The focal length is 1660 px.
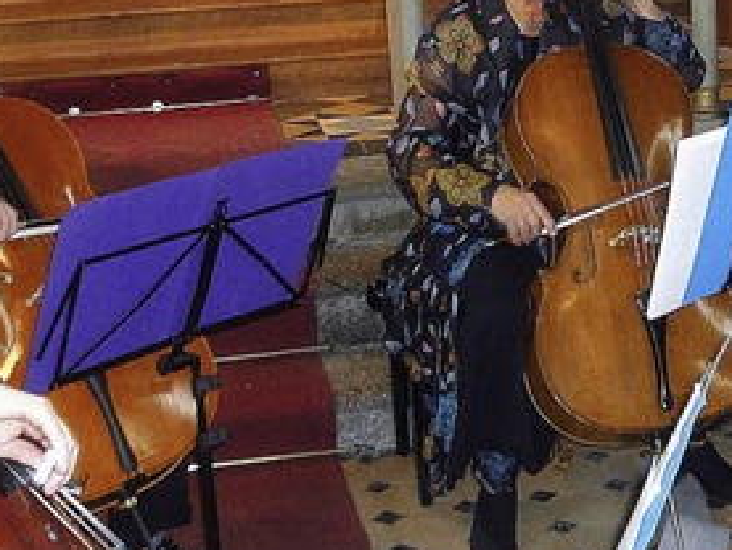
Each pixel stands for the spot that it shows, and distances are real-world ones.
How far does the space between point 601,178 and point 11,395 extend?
1.80m

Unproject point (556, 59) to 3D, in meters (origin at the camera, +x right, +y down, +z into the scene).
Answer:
(0.38, -0.43, 3.31)

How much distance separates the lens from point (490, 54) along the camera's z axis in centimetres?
355

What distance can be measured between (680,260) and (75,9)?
14.9 ft

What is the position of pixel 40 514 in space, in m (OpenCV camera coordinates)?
(-0.39, 0.28, 1.96)

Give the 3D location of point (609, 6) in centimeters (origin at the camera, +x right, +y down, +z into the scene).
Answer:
(52, -58, 357)

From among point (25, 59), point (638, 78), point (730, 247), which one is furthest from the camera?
point (25, 59)

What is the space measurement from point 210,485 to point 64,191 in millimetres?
692

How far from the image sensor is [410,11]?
16.1 feet

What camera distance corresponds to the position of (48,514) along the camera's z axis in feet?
6.48

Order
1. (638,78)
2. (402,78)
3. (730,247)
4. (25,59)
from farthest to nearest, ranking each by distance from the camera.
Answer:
1. (25,59)
2. (402,78)
3. (638,78)
4. (730,247)

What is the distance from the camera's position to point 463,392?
11.5 ft

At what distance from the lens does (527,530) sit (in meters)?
3.73

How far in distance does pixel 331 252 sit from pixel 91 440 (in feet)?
6.36

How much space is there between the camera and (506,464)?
3553mm

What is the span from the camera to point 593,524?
3742 millimetres

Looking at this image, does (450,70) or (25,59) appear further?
(25,59)

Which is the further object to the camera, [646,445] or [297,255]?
[646,445]

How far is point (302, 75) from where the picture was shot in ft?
20.6

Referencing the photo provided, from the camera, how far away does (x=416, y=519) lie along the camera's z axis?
3818 millimetres

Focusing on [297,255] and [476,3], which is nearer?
[297,255]

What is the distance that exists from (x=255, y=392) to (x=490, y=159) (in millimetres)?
1044

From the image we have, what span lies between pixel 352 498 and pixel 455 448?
0.50m
